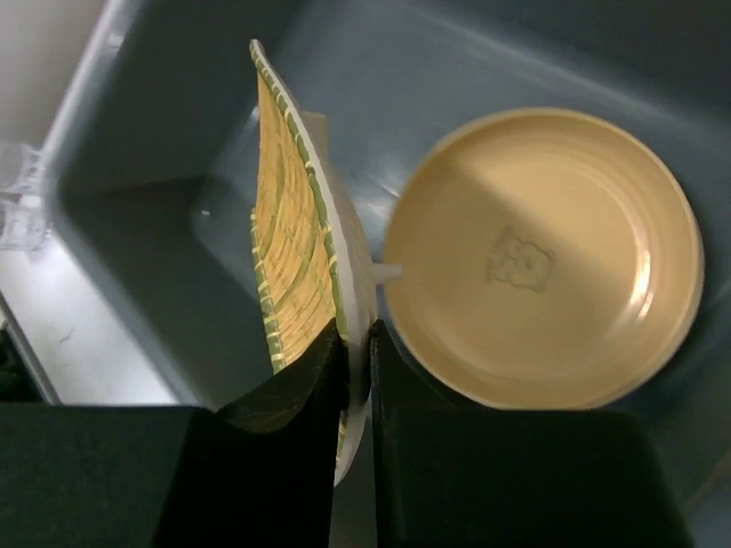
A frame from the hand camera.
Where along the depth axis is the spot at x=560, y=19, counting from the camera?
=> 29.6 centimetres
How far does the camera sit from the spot at x=456, y=394?
=> 32.2 centimetres
In terms of depth, which comes first from the camera: the spot at x=143, y=243 or the spot at x=19, y=170?
=> The spot at x=143, y=243
distance from camera to the spot at x=528, y=316?
=> 30.4 centimetres
I need to know: is the spot at x=386, y=256 over 60 centimetres from the camera?
=> No
Camera-to-spot at x=486, y=309 range?
=> 32.5 centimetres
Report the point-to-point distance between the spot at x=486, y=309 and the spot at x=456, y=394.
=> 6.4 centimetres
